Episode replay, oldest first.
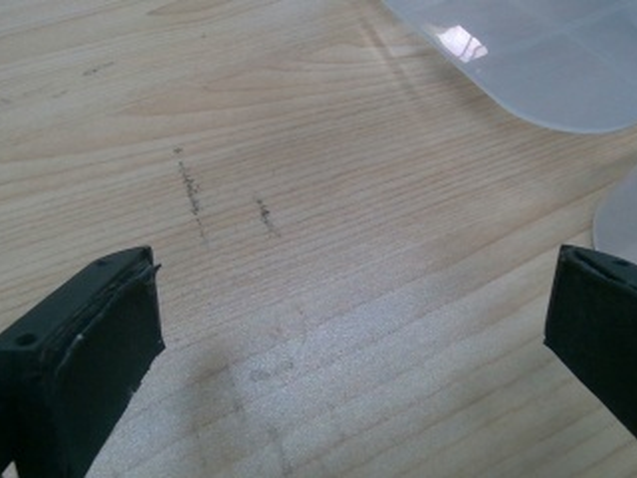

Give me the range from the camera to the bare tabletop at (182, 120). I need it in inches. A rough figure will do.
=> 6 inches.
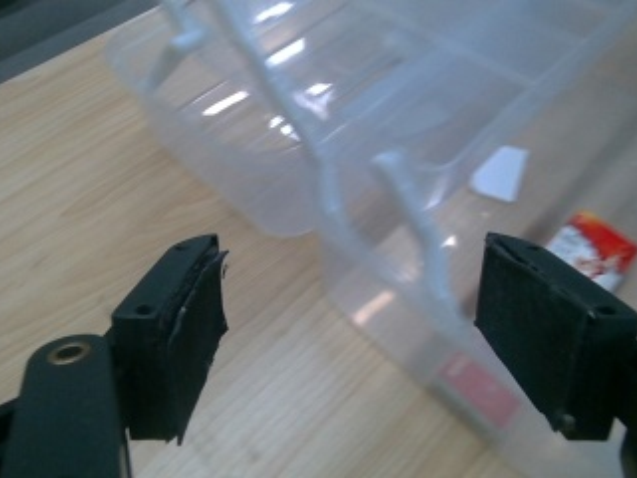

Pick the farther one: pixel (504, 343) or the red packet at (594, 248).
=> The red packet at (594, 248).
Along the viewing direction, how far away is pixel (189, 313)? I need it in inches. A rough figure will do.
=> 3 inches.
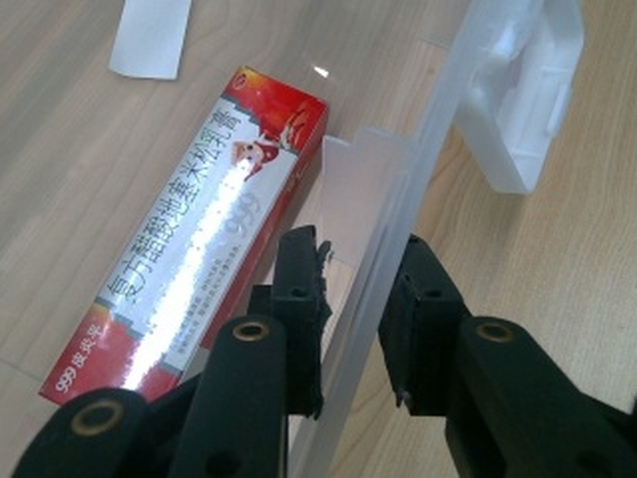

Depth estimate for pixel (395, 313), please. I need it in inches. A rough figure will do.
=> 3 inches.
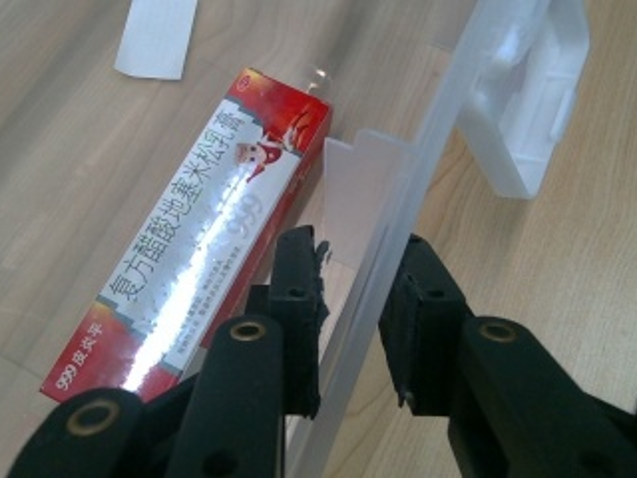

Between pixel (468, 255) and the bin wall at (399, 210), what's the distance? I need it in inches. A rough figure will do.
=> 4 inches.
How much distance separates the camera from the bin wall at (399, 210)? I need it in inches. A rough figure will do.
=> 3 inches.
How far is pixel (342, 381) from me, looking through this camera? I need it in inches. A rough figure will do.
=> 3 inches.
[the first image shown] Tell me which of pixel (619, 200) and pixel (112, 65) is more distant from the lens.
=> Pixel (112, 65).
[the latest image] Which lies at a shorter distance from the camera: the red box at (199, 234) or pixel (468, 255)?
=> The red box at (199, 234).
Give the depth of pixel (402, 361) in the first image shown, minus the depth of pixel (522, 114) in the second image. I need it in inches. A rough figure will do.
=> -9 inches.
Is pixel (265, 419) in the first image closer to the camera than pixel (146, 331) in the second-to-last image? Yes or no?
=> Yes.
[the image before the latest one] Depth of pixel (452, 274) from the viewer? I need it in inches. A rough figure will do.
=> 7 inches.
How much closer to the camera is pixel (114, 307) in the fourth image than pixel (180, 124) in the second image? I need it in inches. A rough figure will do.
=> 8 inches.
